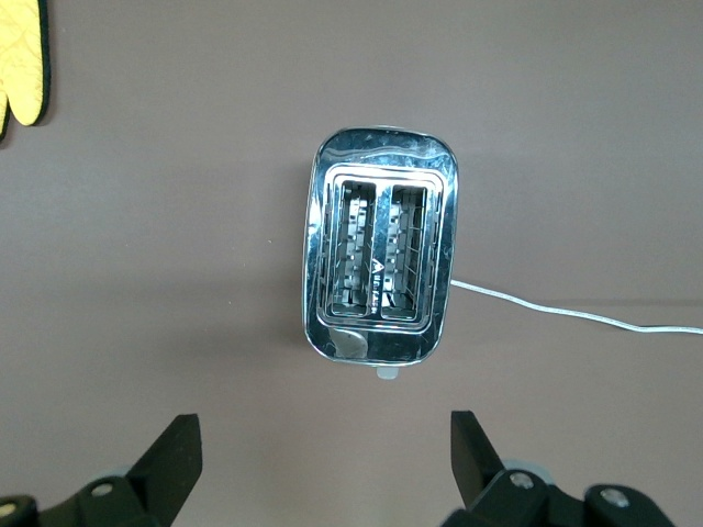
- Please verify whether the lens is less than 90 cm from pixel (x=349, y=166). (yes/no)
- Yes
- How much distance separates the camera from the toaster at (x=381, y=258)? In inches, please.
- 17.8 in
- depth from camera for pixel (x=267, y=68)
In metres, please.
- 0.592 m
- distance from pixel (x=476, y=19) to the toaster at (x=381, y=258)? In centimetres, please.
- 38.8 cm
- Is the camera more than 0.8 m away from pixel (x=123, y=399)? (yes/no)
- No
